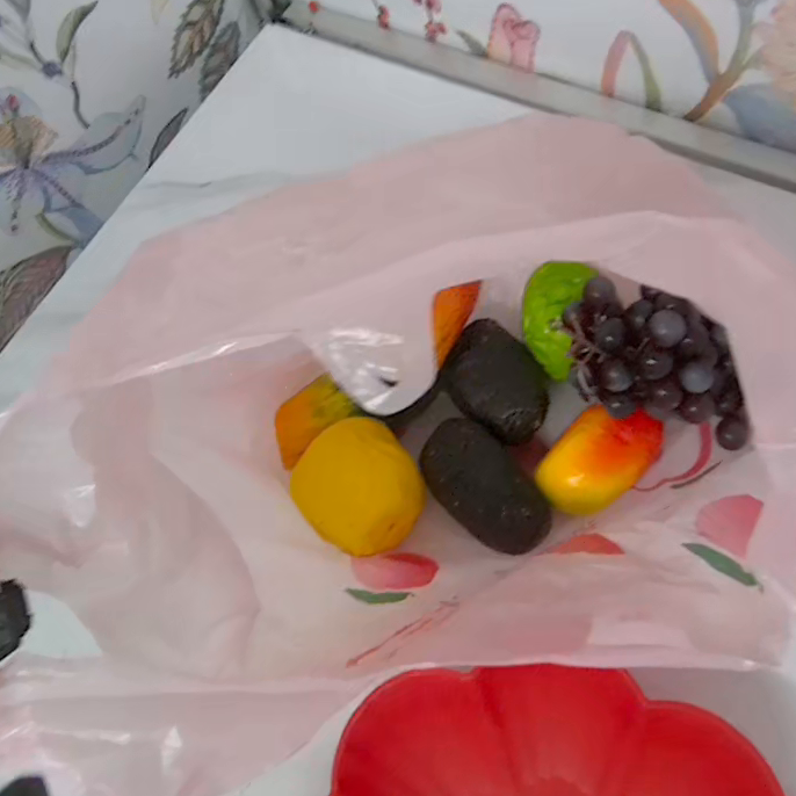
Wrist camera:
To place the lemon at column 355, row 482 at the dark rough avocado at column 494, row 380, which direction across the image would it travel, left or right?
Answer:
Right.
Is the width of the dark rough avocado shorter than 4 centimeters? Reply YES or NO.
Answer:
NO.
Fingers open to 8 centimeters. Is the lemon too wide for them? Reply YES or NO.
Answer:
NO.
